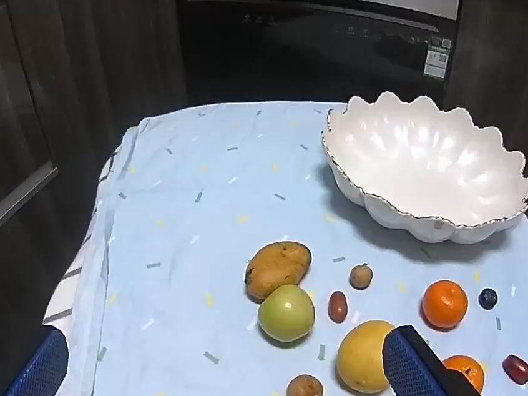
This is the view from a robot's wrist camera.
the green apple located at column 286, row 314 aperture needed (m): 0.046
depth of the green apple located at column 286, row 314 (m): 0.298
